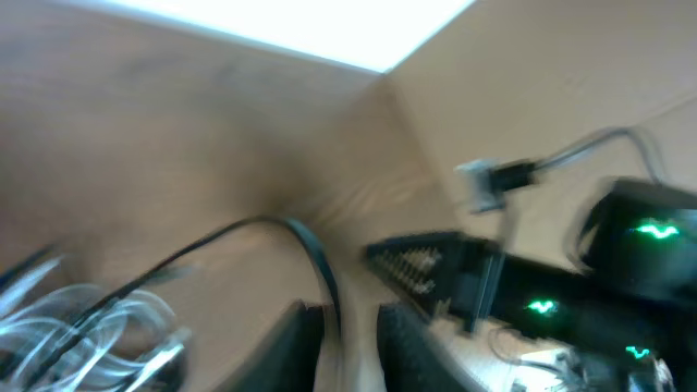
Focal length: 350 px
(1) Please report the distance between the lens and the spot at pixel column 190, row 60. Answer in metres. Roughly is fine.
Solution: approximately 0.50 metres
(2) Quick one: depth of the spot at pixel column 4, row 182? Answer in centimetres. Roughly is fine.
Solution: approximately 29 centimetres
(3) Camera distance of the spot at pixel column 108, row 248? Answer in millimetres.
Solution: approximately 321 millimetres
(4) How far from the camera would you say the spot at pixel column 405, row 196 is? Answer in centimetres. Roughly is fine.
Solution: approximately 79 centimetres
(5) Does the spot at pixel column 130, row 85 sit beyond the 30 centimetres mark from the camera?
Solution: yes
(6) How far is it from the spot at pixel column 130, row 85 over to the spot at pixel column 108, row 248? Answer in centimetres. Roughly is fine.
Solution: approximately 20 centimetres
